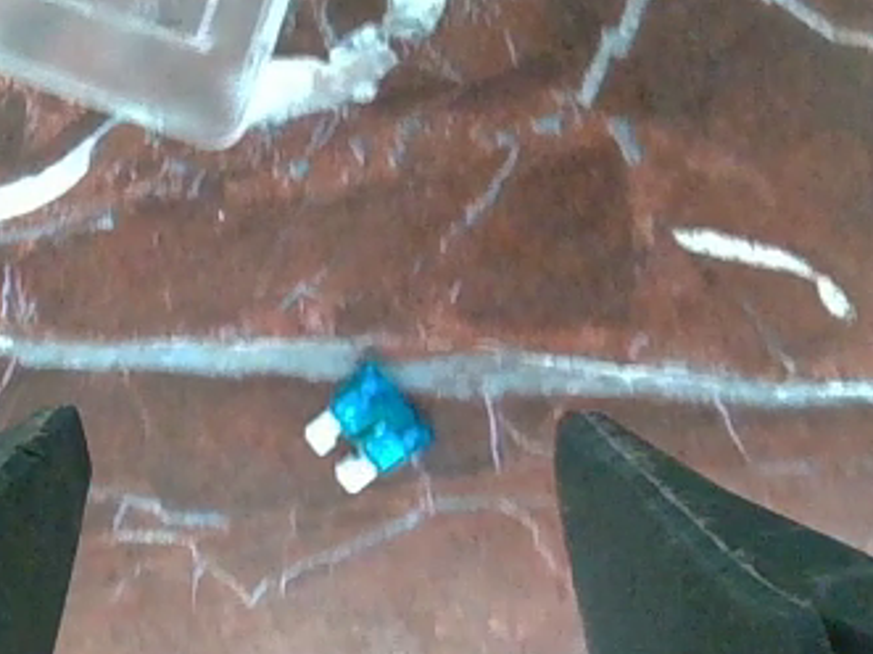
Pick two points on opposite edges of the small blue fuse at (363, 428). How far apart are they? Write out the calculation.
True size ≈ 1.8 cm
Edge pixels: (335, 393), (394, 467)
Apparent size = sqrt((394 - 335)^2 + (467 - 393)^2) = 95 px
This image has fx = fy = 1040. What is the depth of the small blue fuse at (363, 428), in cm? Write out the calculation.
Distance from the camera = focal length * true size / apparent size = 1040 * 1.8 / 95 = 19.7 cm
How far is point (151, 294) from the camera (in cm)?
20.7
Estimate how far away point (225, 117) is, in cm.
17.7
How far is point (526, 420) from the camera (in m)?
0.192
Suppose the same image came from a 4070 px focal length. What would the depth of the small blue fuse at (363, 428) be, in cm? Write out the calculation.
Distance from the camera = focal length * true size / apparent size = 4070 * 1.8 / 95 = 77.1 cm
